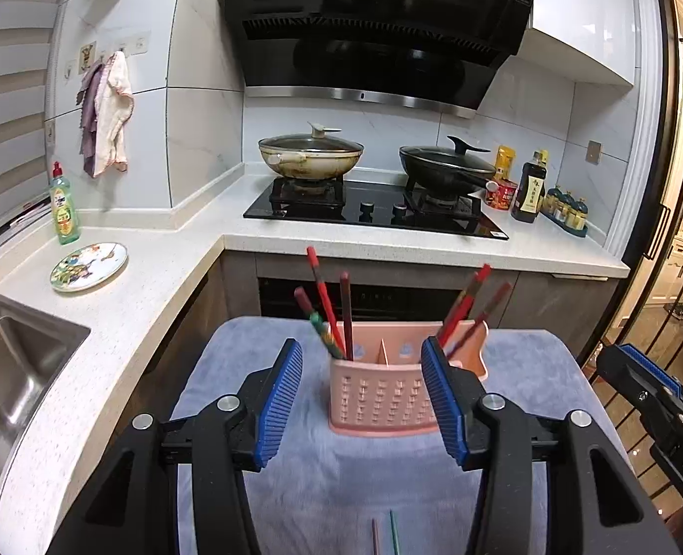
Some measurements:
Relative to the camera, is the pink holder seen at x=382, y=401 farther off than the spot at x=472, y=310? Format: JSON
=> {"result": false}
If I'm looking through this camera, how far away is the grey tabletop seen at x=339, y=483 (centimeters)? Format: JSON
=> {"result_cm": 30.1}
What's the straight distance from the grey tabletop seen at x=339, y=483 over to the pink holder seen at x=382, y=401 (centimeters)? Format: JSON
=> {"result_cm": 11.7}
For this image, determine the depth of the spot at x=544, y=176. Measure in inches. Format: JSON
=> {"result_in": 34.7}
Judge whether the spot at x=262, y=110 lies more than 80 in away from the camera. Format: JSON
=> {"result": false}
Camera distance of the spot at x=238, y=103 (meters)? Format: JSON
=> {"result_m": 0.981}
